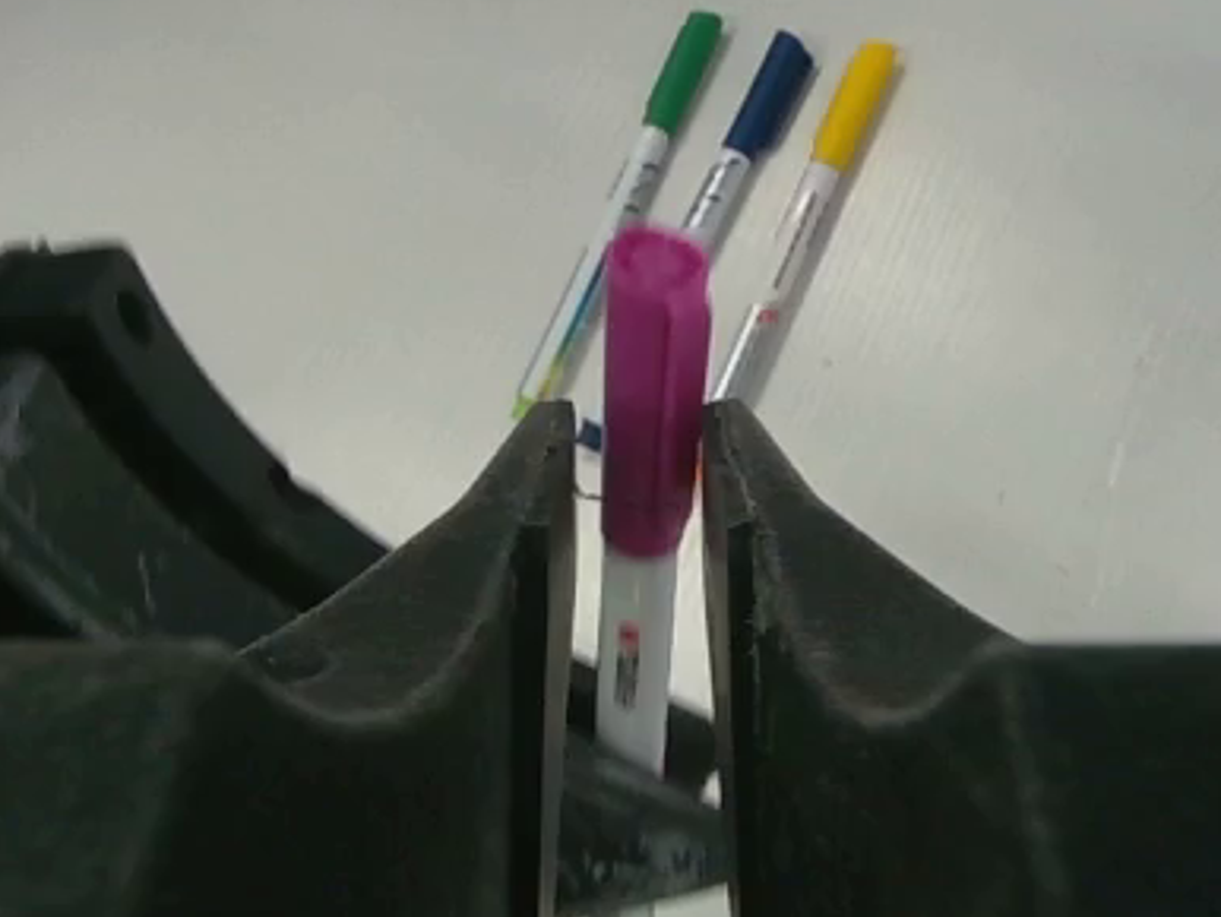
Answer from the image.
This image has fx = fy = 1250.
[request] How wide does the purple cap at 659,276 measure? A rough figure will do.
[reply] roughly 1 cm
